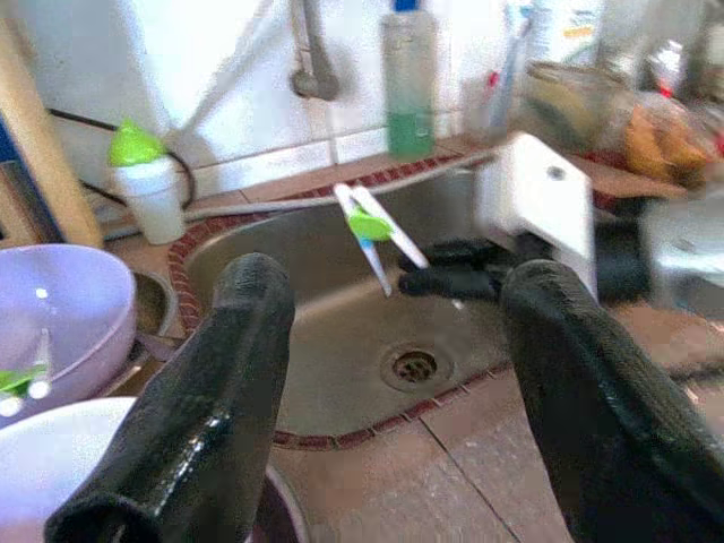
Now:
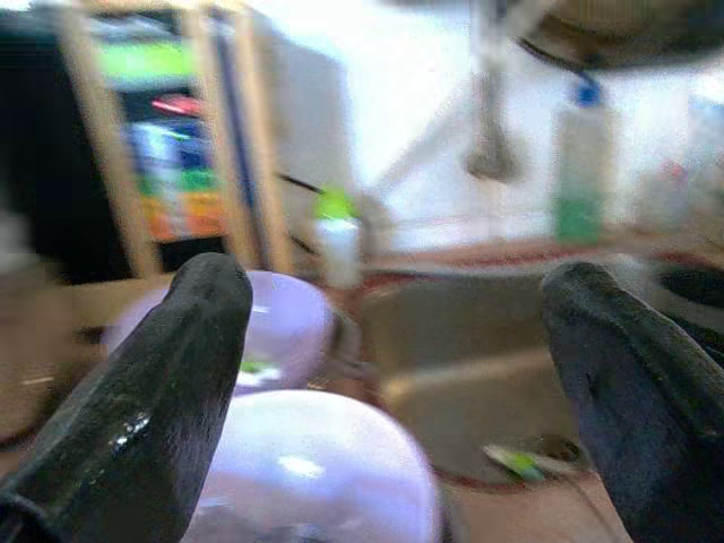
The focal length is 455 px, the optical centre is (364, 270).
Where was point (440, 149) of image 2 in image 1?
[258, 69]
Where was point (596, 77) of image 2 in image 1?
out of view
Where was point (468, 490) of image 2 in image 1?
[315, 453]
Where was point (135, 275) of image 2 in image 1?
out of view
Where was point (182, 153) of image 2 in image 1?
out of view
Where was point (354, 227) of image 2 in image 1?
[167, 169]
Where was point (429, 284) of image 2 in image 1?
[267, 224]
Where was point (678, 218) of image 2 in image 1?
[501, 127]
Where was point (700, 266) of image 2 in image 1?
hidden
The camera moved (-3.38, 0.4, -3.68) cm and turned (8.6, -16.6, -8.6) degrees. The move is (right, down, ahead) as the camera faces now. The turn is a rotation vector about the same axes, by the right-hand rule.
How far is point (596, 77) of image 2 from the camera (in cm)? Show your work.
Match in image 1: out of view, so can't triangulate
Depth by eye ≈ 59.4 cm
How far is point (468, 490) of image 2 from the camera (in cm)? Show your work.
Match in image 1: (315, 453)
Lens distortion: small
Corrected for the turn = (315, 453) rotated by (-8.6, 16.6, 8.6) degrees = (414, 539)
Parallax in x = 414 - 468 = -54 px
Pixels from centre = 414 - 364 = 50 px
Depth = (focal length × move right - pixels from centre × move ahead) / parallax = (455 × (-3.38) - 50 × (-3.68)) / (-54) = (-1537.9 - (-184)) / (-54) = -1353.9 / (-54) = 25.1 cm
